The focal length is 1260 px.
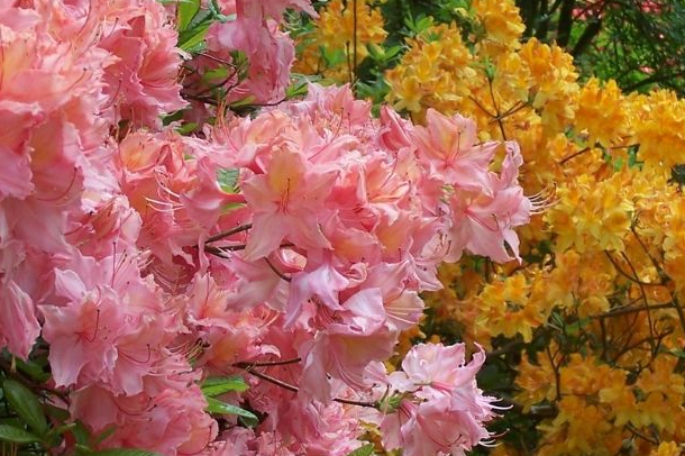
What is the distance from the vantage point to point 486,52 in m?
3.05

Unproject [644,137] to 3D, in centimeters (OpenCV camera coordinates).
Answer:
(68, -20, 280)

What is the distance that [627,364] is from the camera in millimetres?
2967

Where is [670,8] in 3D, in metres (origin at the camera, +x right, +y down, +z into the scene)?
(1.21, -0.81, 4.57)

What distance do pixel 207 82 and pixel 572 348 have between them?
1.63 meters

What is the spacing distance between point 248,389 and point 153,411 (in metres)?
0.25

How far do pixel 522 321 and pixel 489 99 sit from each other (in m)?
0.55

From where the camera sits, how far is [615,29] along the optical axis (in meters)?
4.88

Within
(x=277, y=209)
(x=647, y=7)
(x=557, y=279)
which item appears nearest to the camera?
(x=277, y=209)

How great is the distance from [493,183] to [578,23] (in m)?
3.93

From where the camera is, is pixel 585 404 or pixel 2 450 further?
pixel 585 404

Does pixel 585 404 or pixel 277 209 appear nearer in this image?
pixel 277 209

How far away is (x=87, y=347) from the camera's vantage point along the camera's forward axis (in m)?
1.03

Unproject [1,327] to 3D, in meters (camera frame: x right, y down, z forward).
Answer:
(-0.25, 0.07, 0.94)

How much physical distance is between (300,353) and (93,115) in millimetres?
401

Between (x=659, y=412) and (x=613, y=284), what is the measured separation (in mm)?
308

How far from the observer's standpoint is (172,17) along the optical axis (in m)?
1.46

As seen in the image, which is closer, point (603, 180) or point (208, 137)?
point (208, 137)

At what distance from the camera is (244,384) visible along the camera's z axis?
1.22m

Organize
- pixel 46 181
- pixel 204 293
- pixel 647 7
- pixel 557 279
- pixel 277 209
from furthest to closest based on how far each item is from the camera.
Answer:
pixel 647 7, pixel 557 279, pixel 204 293, pixel 277 209, pixel 46 181

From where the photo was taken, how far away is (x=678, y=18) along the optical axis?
446 centimetres

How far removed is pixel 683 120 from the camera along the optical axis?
9.12 ft

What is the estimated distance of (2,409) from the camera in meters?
1.38
